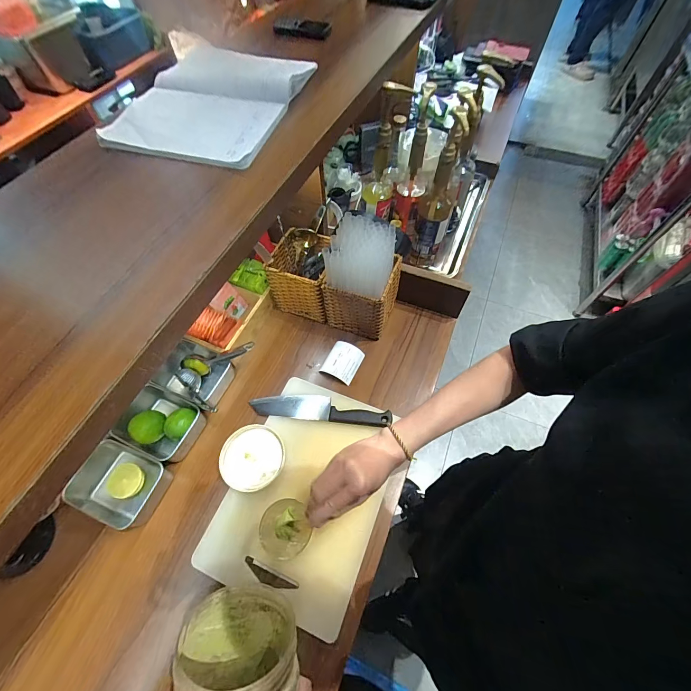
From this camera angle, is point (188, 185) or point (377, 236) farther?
point (377, 236)

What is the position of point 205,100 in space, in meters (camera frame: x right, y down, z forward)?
(-0.228, -0.399, 0.532)

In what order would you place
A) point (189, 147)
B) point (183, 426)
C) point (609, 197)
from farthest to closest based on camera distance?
1. point (609, 197)
2. point (183, 426)
3. point (189, 147)

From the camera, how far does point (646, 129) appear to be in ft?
5.611

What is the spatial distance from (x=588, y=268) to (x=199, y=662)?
2.348m

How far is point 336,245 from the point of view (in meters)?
0.570

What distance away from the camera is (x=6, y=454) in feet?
0.919

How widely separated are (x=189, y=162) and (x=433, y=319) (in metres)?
0.544

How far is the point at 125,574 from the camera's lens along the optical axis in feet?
1.698

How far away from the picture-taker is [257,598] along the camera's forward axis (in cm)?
36.5

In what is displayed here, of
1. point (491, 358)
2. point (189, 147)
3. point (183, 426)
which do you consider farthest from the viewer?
point (183, 426)

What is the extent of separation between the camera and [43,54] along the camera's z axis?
1.263 m

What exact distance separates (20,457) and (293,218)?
1.878ft

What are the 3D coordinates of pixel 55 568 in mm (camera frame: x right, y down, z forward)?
(-481, 369, 541)

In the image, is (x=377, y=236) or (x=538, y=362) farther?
(x=377, y=236)

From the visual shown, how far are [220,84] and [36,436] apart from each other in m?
0.610

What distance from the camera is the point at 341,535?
538mm

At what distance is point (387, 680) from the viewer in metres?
1.011

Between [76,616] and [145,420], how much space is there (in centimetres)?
29.6

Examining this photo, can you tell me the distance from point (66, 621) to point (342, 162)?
1.240 m

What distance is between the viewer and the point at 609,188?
6.217 feet

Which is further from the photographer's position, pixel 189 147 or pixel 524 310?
pixel 524 310

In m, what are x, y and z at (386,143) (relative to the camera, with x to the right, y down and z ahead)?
(0.091, -0.442, 0.715)
